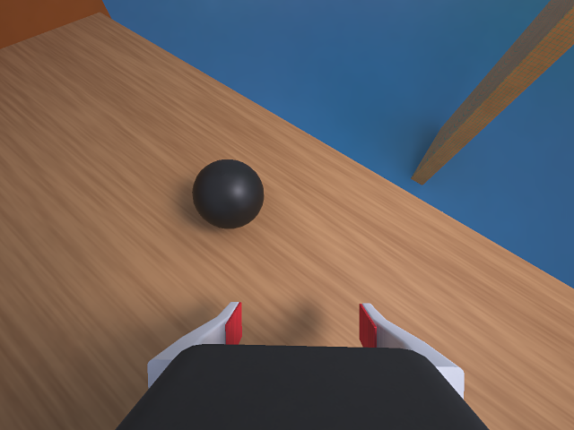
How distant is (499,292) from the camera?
0.192 meters

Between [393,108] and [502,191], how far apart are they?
0.755 m

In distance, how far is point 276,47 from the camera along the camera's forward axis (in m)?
1.637

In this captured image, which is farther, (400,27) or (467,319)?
(400,27)

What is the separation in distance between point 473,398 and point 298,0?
274.0 cm

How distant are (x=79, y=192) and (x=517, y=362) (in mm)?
391

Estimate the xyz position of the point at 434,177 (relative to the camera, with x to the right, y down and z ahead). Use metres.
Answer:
(0.782, -0.197, 1.190)

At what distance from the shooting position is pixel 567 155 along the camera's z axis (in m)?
1.333

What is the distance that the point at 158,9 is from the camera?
1770 millimetres

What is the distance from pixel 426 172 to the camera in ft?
3.579

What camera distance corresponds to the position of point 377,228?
8.33 inches

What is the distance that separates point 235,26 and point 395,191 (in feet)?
7.005

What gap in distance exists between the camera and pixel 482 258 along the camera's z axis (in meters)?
0.205

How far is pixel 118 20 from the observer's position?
1.665 meters

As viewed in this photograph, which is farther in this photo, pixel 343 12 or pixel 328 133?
pixel 343 12

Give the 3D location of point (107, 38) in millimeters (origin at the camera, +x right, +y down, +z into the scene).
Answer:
(-255, -251, 319)

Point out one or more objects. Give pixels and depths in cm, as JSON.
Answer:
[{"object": "ball", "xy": [228, 193], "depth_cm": 15.7}]

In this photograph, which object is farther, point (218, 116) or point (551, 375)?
point (218, 116)
